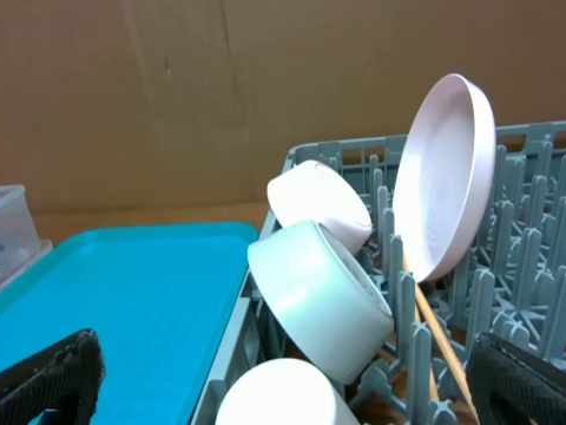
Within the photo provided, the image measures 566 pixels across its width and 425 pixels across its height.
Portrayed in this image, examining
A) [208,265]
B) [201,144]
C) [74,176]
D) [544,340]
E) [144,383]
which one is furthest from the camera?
[74,176]

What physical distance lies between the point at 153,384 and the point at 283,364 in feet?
0.614

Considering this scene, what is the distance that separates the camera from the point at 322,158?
552 millimetres

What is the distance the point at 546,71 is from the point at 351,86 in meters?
0.260

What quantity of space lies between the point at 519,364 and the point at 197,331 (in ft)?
1.112

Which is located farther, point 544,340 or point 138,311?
point 138,311

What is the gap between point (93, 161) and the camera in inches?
25.96

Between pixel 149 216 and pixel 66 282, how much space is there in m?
0.187

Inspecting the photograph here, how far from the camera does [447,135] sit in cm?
35.2

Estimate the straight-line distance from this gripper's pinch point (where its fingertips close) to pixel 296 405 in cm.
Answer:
8.6

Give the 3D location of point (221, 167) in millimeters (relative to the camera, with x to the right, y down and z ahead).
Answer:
(-102, -75, 633)

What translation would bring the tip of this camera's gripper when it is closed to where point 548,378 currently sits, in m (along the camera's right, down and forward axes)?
(0.048, -0.004, -0.026)

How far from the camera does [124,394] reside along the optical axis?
0.316 metres

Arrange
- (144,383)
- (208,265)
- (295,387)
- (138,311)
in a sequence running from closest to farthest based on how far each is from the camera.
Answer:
(295,387) → (144,383) → (138,311) → (208,265)

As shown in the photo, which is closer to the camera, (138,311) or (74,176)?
(138,311)

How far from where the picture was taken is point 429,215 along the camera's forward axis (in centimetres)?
36.3

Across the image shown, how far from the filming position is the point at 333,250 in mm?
236

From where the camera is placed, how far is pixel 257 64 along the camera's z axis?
0.552 m

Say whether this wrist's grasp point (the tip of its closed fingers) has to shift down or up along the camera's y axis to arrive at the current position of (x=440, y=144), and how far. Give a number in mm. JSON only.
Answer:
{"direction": "up", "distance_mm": 99}

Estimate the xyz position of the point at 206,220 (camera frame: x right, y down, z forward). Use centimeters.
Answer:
(-12.1, 1.2, 60.9)

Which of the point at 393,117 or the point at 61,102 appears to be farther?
the point at 61,102

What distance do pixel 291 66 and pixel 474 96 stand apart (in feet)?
1.073

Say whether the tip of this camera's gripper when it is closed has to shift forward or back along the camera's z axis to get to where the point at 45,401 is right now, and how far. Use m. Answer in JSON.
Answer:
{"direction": "back", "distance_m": 0.021}

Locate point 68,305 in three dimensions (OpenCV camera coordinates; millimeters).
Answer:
(-249, 108, 443)

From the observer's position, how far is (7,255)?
0.510m

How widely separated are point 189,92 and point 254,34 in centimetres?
13.1

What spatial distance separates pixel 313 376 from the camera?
17.8cm
